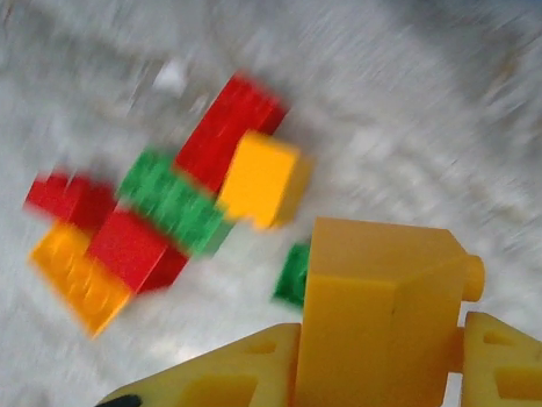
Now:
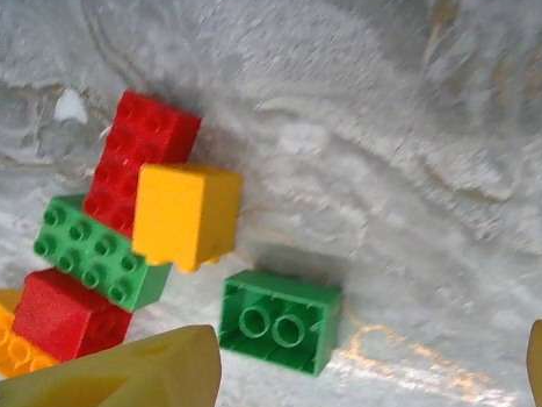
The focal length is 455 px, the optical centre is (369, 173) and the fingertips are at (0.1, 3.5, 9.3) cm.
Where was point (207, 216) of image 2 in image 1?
[288, 187]
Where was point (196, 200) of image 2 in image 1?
[284, 174]
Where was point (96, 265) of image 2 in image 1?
[173, 214]
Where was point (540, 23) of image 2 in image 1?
out of view
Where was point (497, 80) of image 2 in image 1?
[539, 127]
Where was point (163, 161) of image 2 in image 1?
[258, 135]
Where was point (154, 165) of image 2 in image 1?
[254, 137]
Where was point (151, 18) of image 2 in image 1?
[262, 20]
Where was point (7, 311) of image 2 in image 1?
[74, 239]
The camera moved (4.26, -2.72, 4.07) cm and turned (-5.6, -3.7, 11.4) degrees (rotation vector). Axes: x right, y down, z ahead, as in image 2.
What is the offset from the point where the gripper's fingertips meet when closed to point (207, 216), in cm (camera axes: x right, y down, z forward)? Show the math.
Match in image 1: (288, 187)
Lens distortion: small
Corrected for the turn = (288, 187) rotated by (5.6, 3.7, -11.4) degrees = (318, 156)
Parallax in x = 318 − 207 = 111 px
Pixels from centre = 318 − 369 = -51 px
Depth = (focal length × move right − pixels from centre × move ahead) / parallax = (455 × 4.26 − (-51) × 4.07) / 111 = (1938.3 − (-207.57)) / 111 = 2145.87 / 111 = 19.3 cm
Right of the camera = (x − centre x) × depth / focal length = (207 − 369) × 19.3 / 455 = -6.9 cm
Down from the camera = (y − centre y) × depth / focal length = (216 − 173) × 19.3 / 455 = 1.8 cm
From the fingertips = (right, down, depth) − fingertips = (-6.9, 1.8, 19.3) − (0.1, 3.5, 9.3) = (-7.0, -1.7, 10.0) cm
Would the fingertips close on that exact spot? no
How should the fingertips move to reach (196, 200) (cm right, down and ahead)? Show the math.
Match in image 1: (284, 174)
Lens distortion: small
Corrected for the turn = (284, 174) rotated by (5.6, 3.7, -11.4) degrees = (311, 144)
Parallax in x = 311 − 196 = 115 px
Pixels from centre = 311 − 369 = -58 px
Depth = (focal length × move right − pixels from centre × move ahead) / parallax = (455 × 4.26 − (-58) × 4.07) / 115 = (1938.3 − (-236.06)) / 115 = 2174.36 / 115 = 18.9 cm
Right of the camera = (x − centre x) × depth / focal length = (196 − 369) × 18.9 / 455 = -7.2 cm
Down from the camera = (y − centre y) × depth / focal length = (200 − 173) × 18.9 / 455 = 1.1 cm
From the fingertips = (right, down, depth) − fingertips = (-7.2, 1.1, 18.9) − (0.1, 3.5, 9.3) = (-7.3, -2.4, 9.6) cm
Would the fingertips close on that exact spot? no
